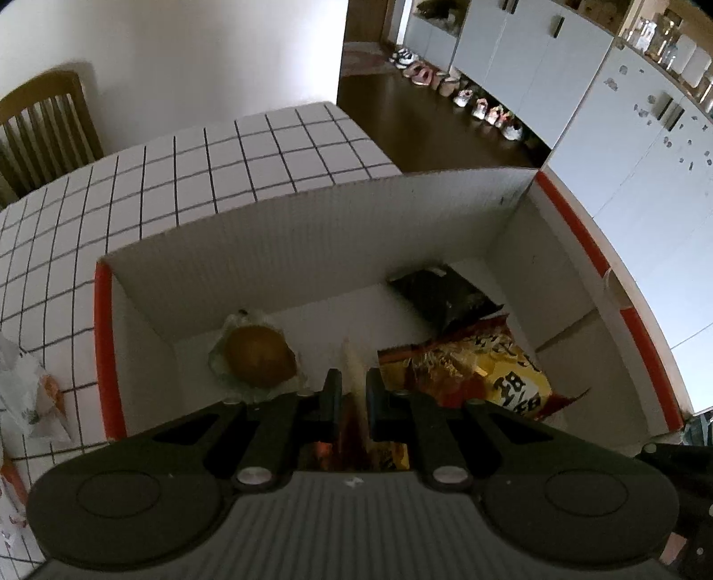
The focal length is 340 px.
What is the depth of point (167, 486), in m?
0.050
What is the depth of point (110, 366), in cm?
11.4
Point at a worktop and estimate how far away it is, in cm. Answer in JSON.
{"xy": [178, 170], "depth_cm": 30.9}
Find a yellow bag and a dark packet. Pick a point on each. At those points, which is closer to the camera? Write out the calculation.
Yellow bag: pixel (495, 370), depth ≈ 17.3 cm
Dark packet: pixel (446, 295), depth ≈ 22.7 cm
Compare the depths: 17.3 < 22.7
Answer: yellow bag
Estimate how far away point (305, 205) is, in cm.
16.7
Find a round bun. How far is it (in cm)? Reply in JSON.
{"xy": [259, 362], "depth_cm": 20.0}
